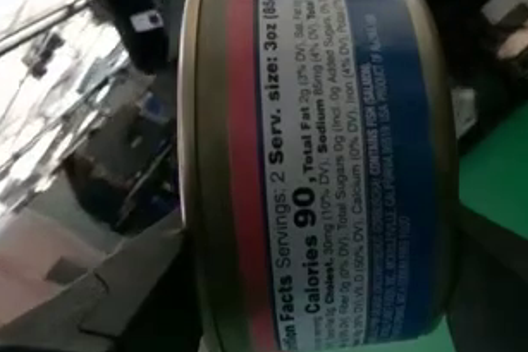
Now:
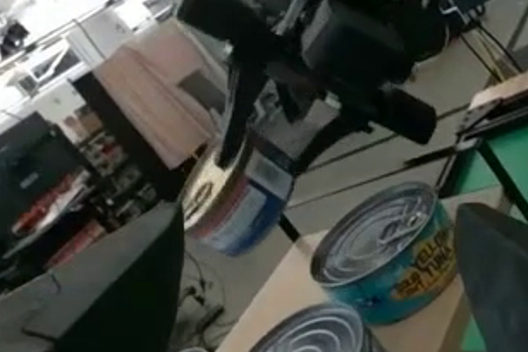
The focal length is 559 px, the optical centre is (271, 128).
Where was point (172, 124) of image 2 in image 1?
hidden
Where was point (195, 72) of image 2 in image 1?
[62, 258]
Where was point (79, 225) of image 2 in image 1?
out of view
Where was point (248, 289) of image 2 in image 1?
out of view
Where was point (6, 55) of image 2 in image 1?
out of view
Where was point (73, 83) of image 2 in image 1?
out of view
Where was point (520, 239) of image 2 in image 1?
on the gripper
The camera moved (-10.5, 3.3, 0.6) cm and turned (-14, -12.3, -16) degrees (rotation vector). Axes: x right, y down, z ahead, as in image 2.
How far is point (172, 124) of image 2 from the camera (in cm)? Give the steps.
In image 1: hidden, so can't triangulate
Depth by eye ≈ 497.8 cm
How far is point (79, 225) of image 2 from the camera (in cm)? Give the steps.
In image 1: out of view, so can't triangulate
Depth by eye ≈ 318.0 cm
